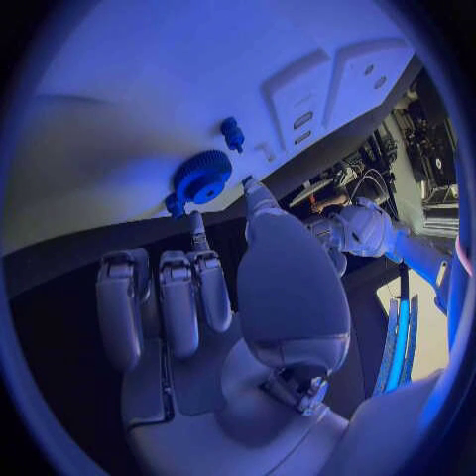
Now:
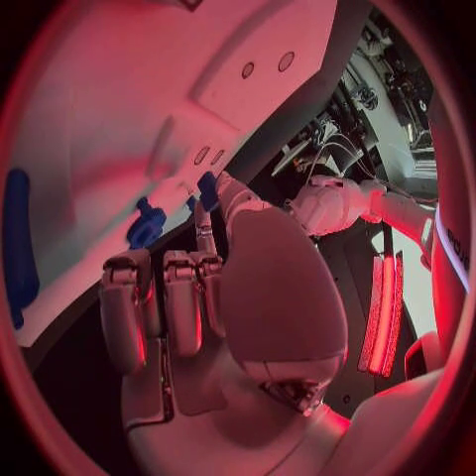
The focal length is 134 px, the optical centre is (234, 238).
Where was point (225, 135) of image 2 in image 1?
[319, 118]
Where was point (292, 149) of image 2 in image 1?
[313, 185]
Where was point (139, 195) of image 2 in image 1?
[237, 109]
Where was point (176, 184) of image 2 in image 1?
[260, 140]
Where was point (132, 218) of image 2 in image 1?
[203, 142]
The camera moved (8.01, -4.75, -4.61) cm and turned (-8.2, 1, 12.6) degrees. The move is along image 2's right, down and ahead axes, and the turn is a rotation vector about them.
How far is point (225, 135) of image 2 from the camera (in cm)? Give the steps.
Same point in image 1: (319, 118)
Lens distortion: too large to triangulate
Depth ≈ 14.2 cm
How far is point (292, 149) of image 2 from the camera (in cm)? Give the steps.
Same point in image 1: (313, 185)
Lens distortion: too large to triangulate
Depth ≈ 131.3 cm
